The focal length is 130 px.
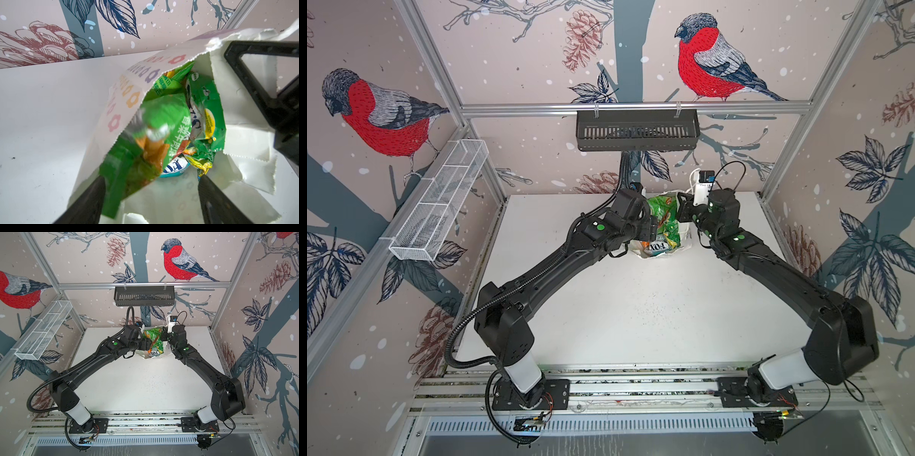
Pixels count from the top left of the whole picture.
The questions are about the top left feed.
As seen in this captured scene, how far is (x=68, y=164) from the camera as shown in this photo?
31.7 cm

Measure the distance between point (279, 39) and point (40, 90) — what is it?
0.508 metres

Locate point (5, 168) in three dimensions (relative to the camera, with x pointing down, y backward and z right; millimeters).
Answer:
(118, -289, -323)

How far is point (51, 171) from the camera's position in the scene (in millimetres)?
305

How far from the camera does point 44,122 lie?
341mm

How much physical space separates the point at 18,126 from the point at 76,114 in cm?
13.1

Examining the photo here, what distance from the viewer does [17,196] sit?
0.276 m

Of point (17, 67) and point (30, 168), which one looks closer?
point (30, 168)

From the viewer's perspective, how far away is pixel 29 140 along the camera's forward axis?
31.9 centimetres

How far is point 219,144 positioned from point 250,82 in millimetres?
78

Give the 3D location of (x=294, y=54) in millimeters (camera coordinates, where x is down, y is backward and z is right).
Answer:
(-41, -93, 111)

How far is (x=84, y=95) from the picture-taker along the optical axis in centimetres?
39.4

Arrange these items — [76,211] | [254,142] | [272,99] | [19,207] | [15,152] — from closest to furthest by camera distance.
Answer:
[76,211] < [272,99] < [254,142] < [19,207] < [15,152]

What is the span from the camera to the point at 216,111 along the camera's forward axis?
0.154 m

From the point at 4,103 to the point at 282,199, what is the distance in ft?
2.797

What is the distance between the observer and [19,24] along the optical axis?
32.1 centimetres

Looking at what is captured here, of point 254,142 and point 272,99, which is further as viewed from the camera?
point 254,142
